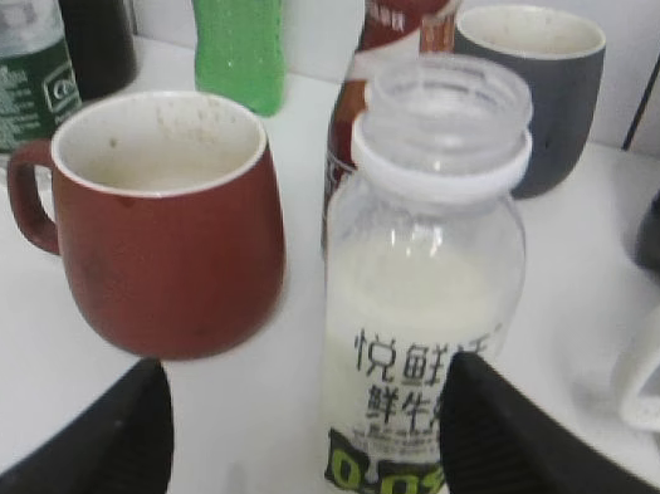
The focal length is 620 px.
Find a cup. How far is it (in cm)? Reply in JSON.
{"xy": [165, 233], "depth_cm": 20.6}
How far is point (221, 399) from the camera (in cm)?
23.5
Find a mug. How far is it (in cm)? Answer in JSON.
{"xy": [645, 373], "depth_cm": 19.0}
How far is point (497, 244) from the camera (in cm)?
14.6
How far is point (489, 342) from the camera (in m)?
0.155
